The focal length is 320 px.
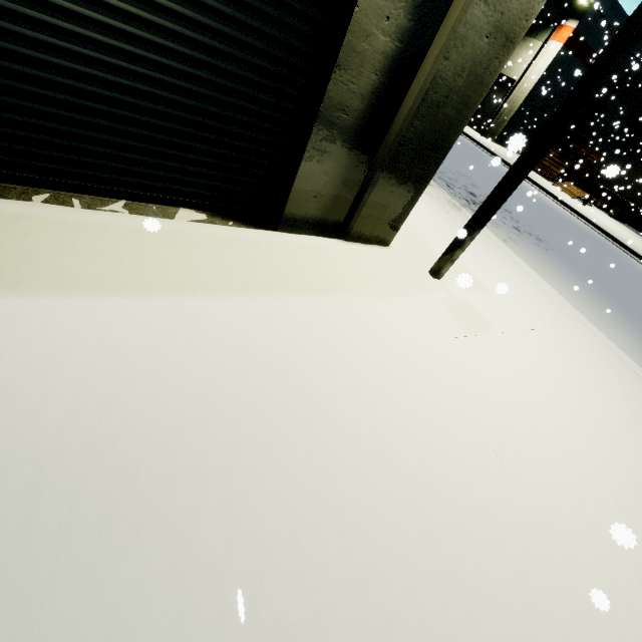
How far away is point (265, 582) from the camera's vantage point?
1.80 m

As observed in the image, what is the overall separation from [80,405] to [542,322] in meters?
6.75

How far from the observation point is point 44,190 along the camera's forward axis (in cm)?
338

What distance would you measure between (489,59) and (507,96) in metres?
31.3

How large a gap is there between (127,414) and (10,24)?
3164 millimetres

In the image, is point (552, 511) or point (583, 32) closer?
point (552, 511)

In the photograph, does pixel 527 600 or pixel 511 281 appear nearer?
pixel 527 600

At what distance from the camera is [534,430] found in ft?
12.0

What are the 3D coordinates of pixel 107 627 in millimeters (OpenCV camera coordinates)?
(-978, 1406, 1473)

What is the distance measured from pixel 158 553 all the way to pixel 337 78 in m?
4.25

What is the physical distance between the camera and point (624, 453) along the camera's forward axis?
4.05 m

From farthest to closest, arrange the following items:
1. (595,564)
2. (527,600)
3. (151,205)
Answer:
(151,205) → (595,564) → (527,600)

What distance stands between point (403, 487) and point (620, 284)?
14.1 m

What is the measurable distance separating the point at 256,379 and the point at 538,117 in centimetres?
3929

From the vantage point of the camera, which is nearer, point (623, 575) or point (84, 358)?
point (84, 358)

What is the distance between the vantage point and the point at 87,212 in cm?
321

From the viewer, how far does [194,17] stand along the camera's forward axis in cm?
286

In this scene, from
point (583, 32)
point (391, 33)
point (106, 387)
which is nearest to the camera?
point (106, 387)

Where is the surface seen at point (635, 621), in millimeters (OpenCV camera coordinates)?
(2480, 2369, 2531)

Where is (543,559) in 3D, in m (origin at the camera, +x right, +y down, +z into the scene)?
(1.79, 1.92, 2.59)

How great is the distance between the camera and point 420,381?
11.3ft

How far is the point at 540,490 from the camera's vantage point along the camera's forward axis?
3.07 meters

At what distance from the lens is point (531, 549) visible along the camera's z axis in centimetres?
261
